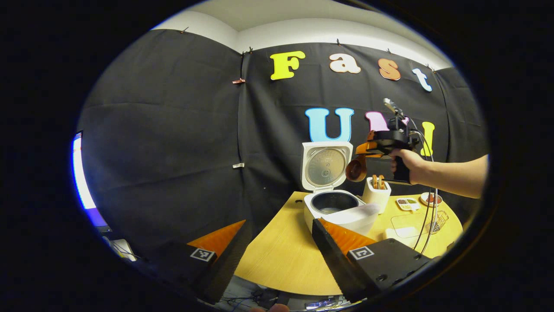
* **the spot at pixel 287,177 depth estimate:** 1029 millimeters
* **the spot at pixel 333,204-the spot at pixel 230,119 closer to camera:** the spot at pixel 333,204
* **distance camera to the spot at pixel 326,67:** 760 millimeters
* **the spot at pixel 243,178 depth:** 1046 millimeters
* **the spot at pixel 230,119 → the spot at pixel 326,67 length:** 831 millimeters
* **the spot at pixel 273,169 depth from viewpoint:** 1037 millimeters
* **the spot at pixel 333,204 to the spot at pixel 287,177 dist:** 478 millimeters
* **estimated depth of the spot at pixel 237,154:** 986 millimeters
